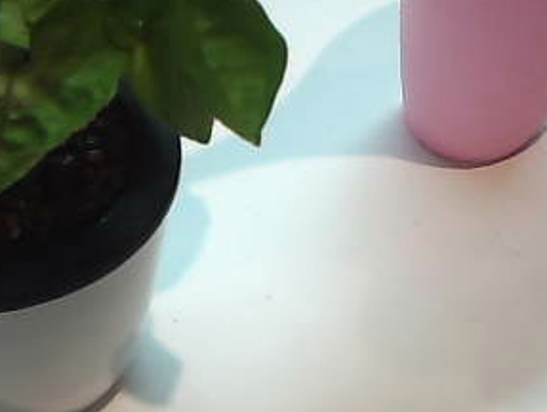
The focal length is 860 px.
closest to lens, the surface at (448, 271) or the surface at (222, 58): the surface at (222, 58)
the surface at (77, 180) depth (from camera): 30.0 centimeters
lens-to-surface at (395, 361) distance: 40.5 centimeters
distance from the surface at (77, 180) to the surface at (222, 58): 9.4 centimeters
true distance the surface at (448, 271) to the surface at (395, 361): 6.5 centimeters
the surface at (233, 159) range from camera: 48.3 centimeters
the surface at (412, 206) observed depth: 47.2 centimeters
